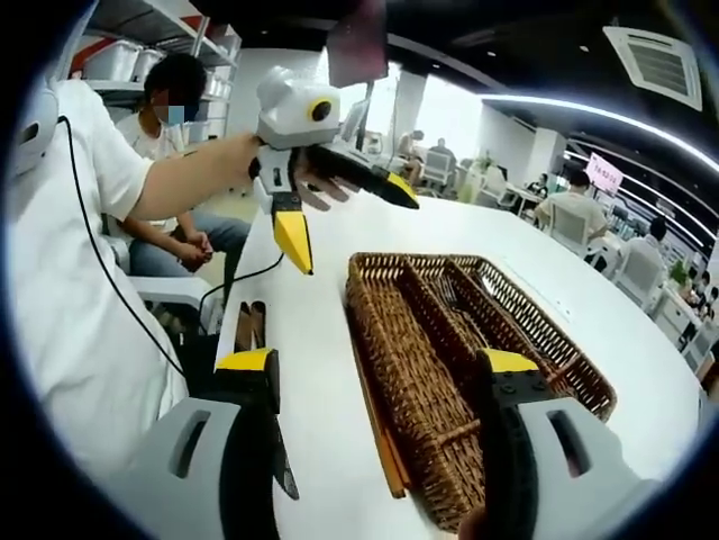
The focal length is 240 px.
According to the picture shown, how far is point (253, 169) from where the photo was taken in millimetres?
206

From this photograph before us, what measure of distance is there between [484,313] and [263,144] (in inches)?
13.21

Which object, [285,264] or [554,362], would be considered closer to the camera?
[554,362]

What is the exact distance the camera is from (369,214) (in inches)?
25.42

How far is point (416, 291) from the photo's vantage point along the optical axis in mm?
314

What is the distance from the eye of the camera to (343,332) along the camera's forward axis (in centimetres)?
26.4

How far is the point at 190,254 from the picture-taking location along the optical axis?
643mm

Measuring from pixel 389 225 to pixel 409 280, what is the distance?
28.3cm

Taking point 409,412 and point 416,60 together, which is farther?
point 416,60

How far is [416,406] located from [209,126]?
3408 mm

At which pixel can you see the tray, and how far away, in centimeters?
(375, 349), 21.6 centimeters

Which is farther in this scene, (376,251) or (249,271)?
(376,251)

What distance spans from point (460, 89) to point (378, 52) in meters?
4.22

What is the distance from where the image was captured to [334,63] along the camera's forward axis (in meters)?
0.89

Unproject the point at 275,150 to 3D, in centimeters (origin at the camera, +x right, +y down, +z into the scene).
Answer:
(-9.3, -9.9, 20.1)

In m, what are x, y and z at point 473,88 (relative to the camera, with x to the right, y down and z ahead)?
(1.991, -3.258, 3.560)

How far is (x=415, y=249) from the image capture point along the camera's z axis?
1.644 ft

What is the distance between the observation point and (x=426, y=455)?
0.12 m
